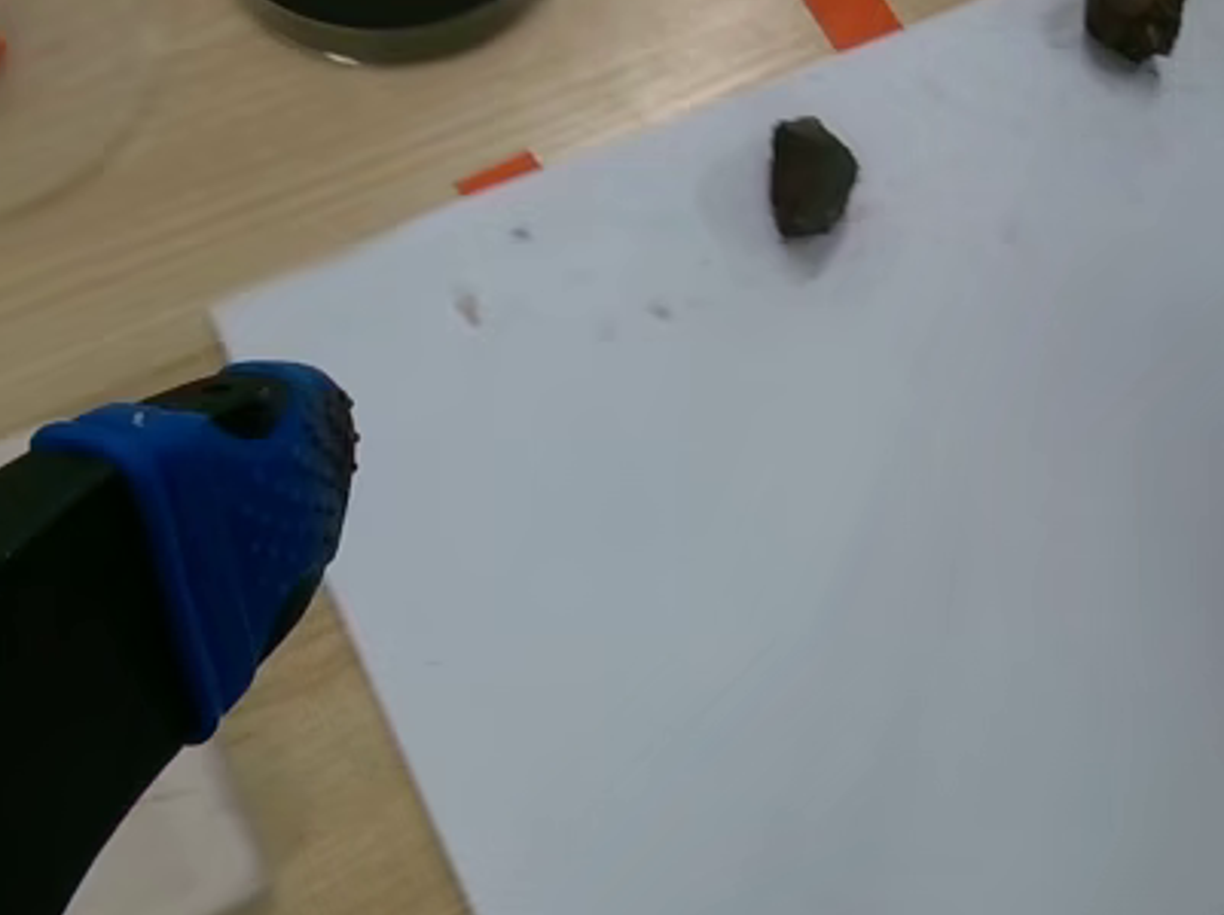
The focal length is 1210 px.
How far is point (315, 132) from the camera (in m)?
0.279
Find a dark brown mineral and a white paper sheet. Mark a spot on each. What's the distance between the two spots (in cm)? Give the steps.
Dark brown mineral: pixel (1133, 1), depth ~ 29.7 cm
White paper sheet: pixel (862, 663), depth ~ 24.8 cm
Gap in the image plane ~ 17.1 cm
Depth gap = 29.7 - 24.8 = 4.9 cm
Distance = sqrt(gap in the image plane**2 + depth gap**2) = sqrt(17.1**2 + 4.9**2) = 17.8 cm
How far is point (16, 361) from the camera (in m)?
0.252
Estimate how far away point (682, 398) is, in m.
0.265
